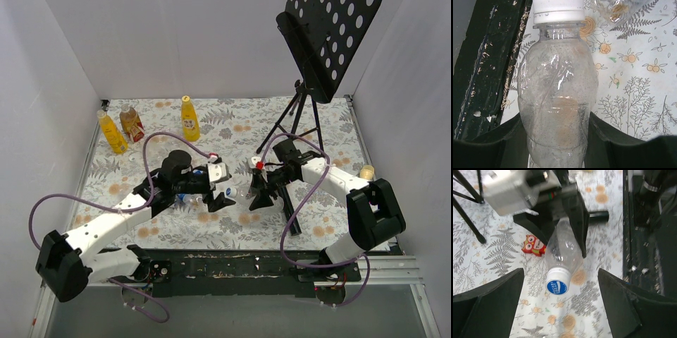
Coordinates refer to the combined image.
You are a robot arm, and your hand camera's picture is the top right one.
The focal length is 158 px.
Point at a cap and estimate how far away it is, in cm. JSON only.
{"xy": [558, 6], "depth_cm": 8.1}
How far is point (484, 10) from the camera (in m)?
0.35
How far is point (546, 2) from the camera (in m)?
0.08
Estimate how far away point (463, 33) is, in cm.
34.7
